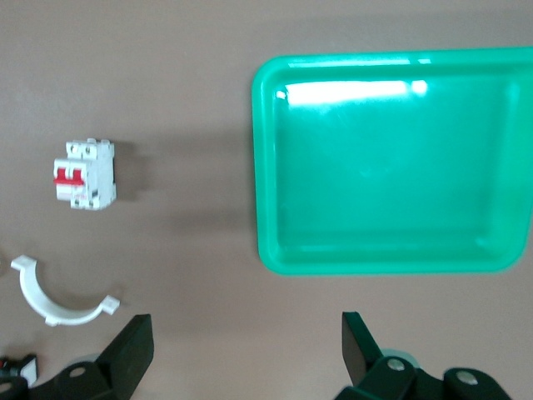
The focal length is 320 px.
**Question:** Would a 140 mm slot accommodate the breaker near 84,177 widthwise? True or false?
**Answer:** True.

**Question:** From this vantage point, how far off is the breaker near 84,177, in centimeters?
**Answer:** 36 cm.

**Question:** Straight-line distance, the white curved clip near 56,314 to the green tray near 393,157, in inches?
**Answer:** 20 in.

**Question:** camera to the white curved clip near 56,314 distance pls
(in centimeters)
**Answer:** 46 cm.

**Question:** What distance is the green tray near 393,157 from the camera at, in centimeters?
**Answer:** 40 cm.

